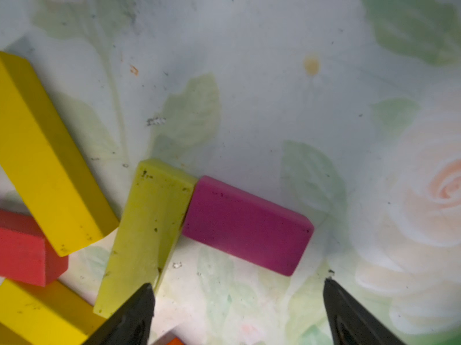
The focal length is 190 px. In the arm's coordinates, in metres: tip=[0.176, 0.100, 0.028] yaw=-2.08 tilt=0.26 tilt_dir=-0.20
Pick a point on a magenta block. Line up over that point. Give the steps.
Magenta block: pixel (246, 226)
Spot straight below the gripper: (236, 260)
Offset right in the image ≈ 0.006 m
Offset up in the image ≈ 0.028 m
Image right, in the arm's axes = (cos(yaw), sin(yaw)) = (cos(-2.08), sin(-2.08)) = (-0.487, -0.873)
Image up, in the arm's axes = (-sin(yaw), cos(yaw)) = (0.873, -0.487)
Move = offset right × image right + offset up × image up = 0.006 × (-0.487, -0.873) + 0.028 × (0.873, -0.487) = (0.022, -0.019) m
Goal = tip + move = (0.176, 0.100) + (0.022, -0.019) = (0.198, 0.081) m
Distance to move = √(0.022² + (-0.019)²) = 0.029 m
Lined up before moving (within 0.02 m)? 0.029 ≥ 0.02, so no
